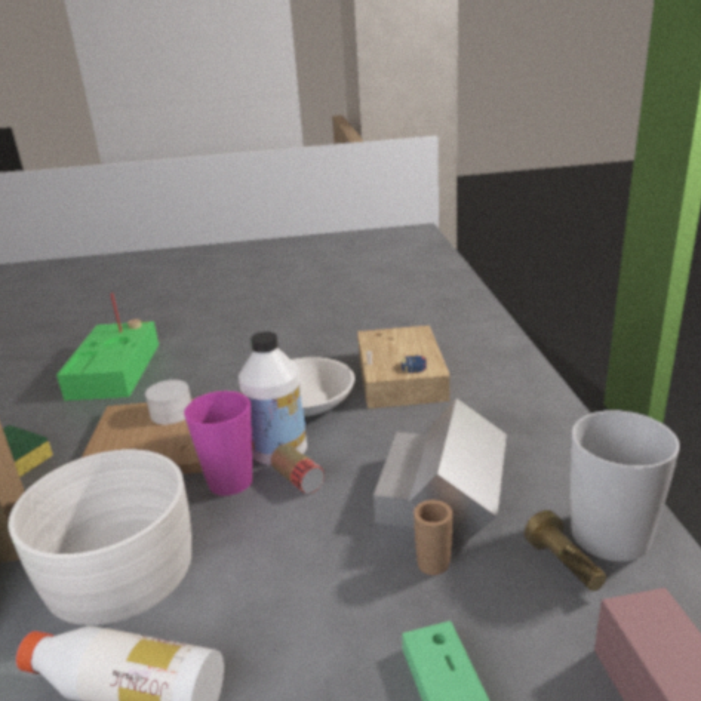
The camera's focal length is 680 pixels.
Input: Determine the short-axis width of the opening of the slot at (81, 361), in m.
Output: 0.03
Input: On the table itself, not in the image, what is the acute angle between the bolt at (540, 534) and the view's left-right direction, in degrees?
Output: 67
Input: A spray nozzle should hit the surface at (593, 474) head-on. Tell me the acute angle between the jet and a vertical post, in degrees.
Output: 87
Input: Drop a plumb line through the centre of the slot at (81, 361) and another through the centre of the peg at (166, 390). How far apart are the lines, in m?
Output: 0.19
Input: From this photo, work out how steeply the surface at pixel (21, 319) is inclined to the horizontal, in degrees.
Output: 0
